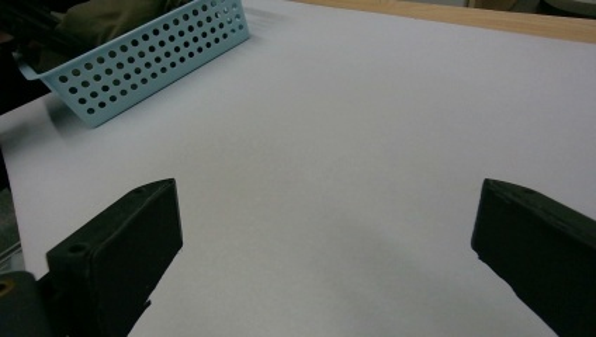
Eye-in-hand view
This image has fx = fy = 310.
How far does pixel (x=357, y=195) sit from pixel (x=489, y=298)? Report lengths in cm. 10.0 cm
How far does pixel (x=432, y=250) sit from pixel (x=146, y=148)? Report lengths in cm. 29.7 cm
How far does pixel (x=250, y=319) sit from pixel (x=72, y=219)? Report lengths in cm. 21.0 cm
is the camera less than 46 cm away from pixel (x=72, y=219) yep
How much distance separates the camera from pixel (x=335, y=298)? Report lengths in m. 0.179 m
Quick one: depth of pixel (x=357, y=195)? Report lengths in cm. 22.7 cm
